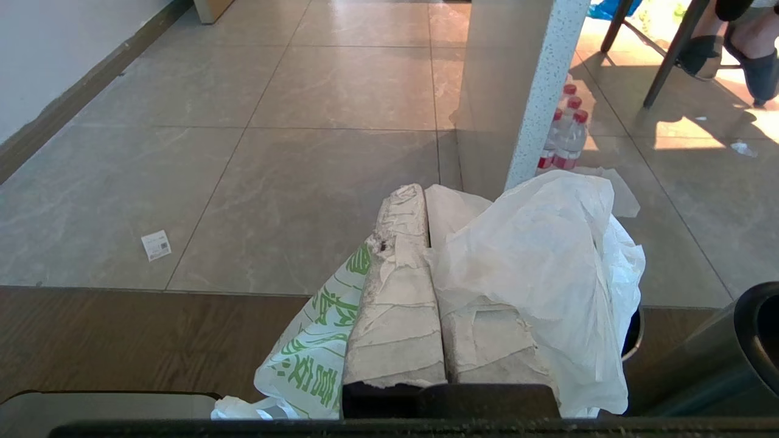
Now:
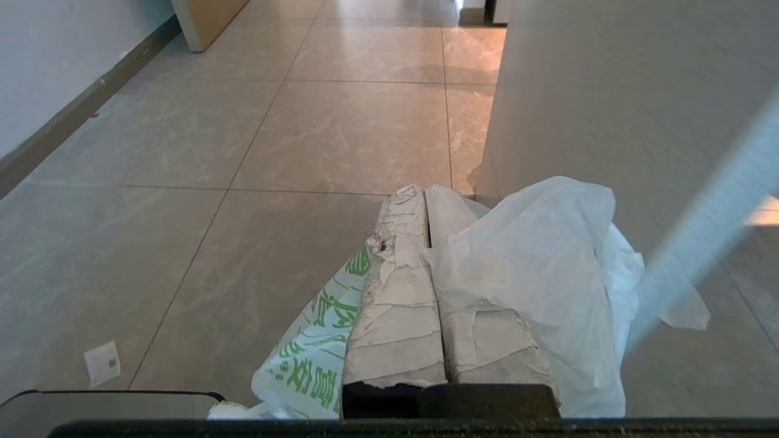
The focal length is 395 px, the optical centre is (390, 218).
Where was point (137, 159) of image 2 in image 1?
[164, 107]
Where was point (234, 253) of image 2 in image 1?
[255, 172]
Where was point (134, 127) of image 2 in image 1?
[158, 83]
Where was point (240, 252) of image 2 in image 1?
[260, 171]
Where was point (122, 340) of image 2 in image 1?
[169, 230]
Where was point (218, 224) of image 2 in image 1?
[240, 152]
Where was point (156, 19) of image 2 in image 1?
out of view
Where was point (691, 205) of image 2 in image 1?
[553, 17]
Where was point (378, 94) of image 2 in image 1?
[372, 56]
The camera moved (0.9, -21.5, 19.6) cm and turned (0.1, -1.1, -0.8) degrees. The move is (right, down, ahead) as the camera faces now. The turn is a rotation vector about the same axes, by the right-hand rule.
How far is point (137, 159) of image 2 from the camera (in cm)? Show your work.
Same point in image 1: (164, 107)
Lens distortion: small
Corrected for the turn = (164, 107) rotated by (-0.1, 1.1, 0.8) degrees = (176, 106)
Parallax in y = 106 − 159 = -53 px
Pixels from centre = 106 − 218 = -112 px
Depth = (focal length × move down − pixels from centre × move ahead) ÷ parallax = (395 × (-21.5) − (-112) × 19.6) ÷ (-53) = (-8492.5 − (-2195.2)) ÷ (-53) = -6297.3 ÷ (-53) = 118.8 cm
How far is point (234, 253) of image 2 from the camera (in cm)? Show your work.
Same point in image 1: (255, 172)
Lens distortion: small
Corrected for the turn = (255, 172) rotated by (-0.1, 1.1, 0.8) degrees = (264, 171)
Parallax in y = 171 − 253 = -82 px
Pixels from centre = 171 − 218 = -47 px
Depth = (focal length × move down − pixels from centre × move ahead) ÷ parallax = (395 × (-21.5) − (-47) × 19.6) ÷ (-82) = (-8492.5 − (-921.2)) ÷ (-82) = -7571.3 ÷ (-82) = 92.3 cm
